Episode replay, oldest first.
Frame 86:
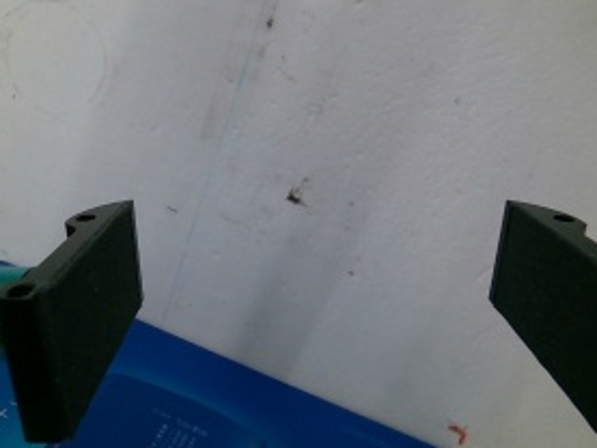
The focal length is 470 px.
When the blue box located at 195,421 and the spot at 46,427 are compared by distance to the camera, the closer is the spot at 46,427.
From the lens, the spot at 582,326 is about 3.2 inches away.
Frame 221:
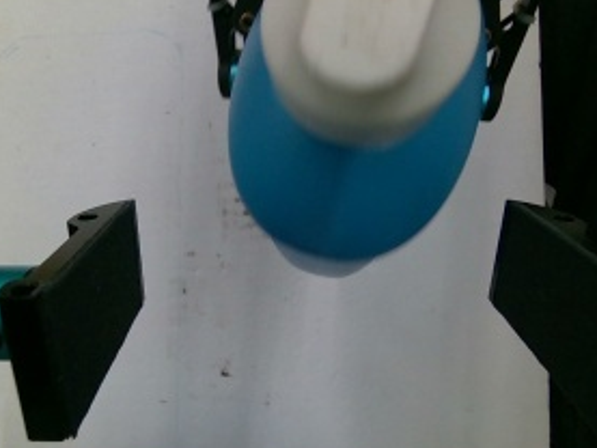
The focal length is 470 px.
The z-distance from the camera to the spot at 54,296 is 2.7 inches.
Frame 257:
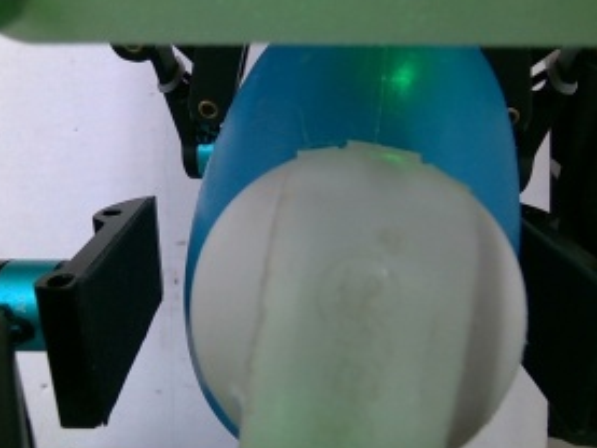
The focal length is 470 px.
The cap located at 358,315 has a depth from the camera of 1.9 inches.
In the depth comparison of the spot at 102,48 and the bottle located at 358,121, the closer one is the bottle located at 358,121.
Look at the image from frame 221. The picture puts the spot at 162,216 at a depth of 15.6 inches.
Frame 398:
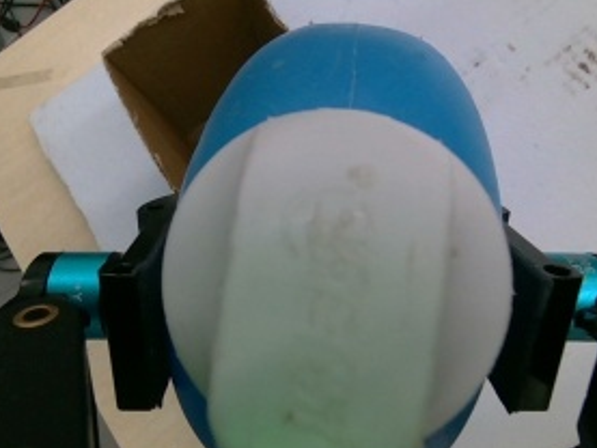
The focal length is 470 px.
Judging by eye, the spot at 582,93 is 15.7 inches from the camera.
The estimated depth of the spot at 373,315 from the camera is 2.2 inches.
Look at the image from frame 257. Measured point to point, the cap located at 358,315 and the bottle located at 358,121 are 1.2 inches apart.
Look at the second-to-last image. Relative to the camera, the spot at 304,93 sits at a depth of 2.7 inches.
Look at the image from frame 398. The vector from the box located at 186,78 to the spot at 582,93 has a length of 12.8 inches.
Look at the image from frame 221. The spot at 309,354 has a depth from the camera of 15.2 inches.
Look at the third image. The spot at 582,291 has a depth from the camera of 3.1 inches.
